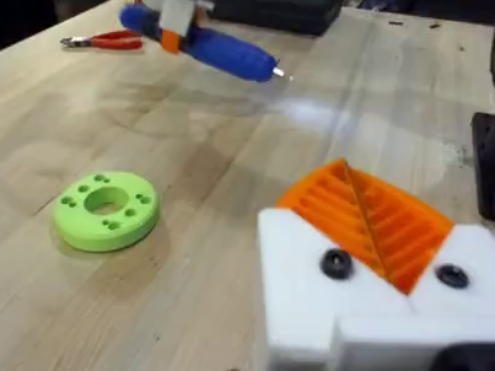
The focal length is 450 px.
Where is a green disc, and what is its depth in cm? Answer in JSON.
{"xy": [108, 204], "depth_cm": 41.4}
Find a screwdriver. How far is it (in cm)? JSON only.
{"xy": [220, 50], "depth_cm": 50.0}
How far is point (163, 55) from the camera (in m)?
0.71
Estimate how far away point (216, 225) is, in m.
0.40
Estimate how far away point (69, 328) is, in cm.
31.4
